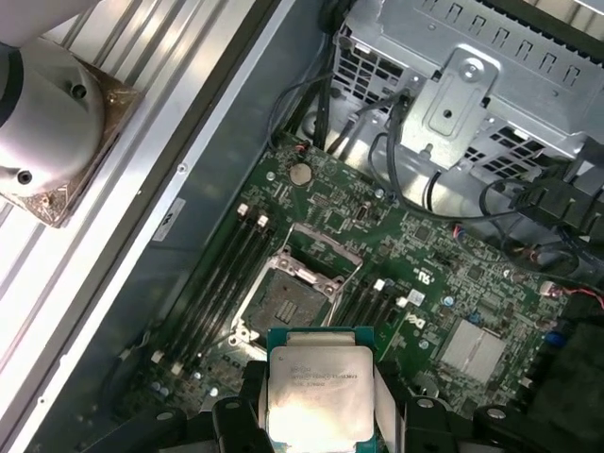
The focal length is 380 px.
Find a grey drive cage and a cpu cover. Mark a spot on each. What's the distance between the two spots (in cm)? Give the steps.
Grey drive cage: at (472, 85), depth ≈ 26.5 cm
Cpu cover: at (320, 247), depth ≈ 34.0 cm
Difference across the image ≈ 15.8 cm
Depth difference = 34.0 − 26.5 = 7.5 cm
Distance = √(difference across the image² + depth difference²) = √(15.8² + 7.5²) = 17.5 cm
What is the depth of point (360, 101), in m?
0.356
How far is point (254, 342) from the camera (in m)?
0.331
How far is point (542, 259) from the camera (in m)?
0.337
